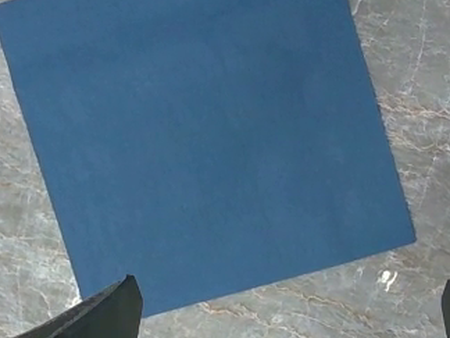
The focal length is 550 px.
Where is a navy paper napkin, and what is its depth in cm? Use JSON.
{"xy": [193, 86], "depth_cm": 30.8}
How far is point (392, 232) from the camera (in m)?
0.304
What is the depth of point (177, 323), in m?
0.323
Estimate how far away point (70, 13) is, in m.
0.313
